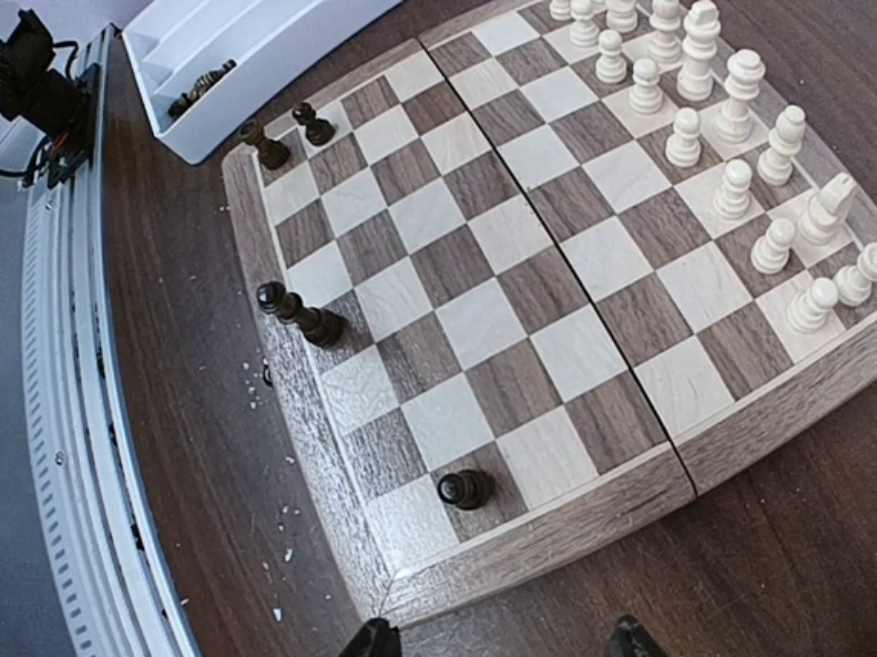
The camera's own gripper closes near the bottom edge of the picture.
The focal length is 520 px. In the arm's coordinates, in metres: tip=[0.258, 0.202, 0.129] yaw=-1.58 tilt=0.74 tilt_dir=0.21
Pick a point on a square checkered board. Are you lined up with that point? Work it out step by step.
Square checkered board: at (479, 360)
Where the gripper would land, going straight down: (556, 577)
Gap right in the image ~ -0.026 m
Gap up in the image ~ 0.088 m
Image right, in the arm's axes = (cos(yaw), sin(yaw)) = (cos(-1.58), sin(-1.58)) = (-0.009, -1.000)
Image up, in the arm's axes = (-sin(yaw), cos(yaw)) = (1.000, -0.009)
Move = gap right * image right + gap up * image up = -0.026 * (-0.009, -1.000) + 0.088 * (1.000, -0.009) = (0.088, 0.025) m
Goal = tip + move = (0.258, 0.202) + (0.088, 0.025) = (0.346, 0.227) m
Length of the move = sqrt(0.088**2 + 0.025**2) = 0.091 m
Lined up (within 0.02 m)? 0.091 >= 0.02, so no
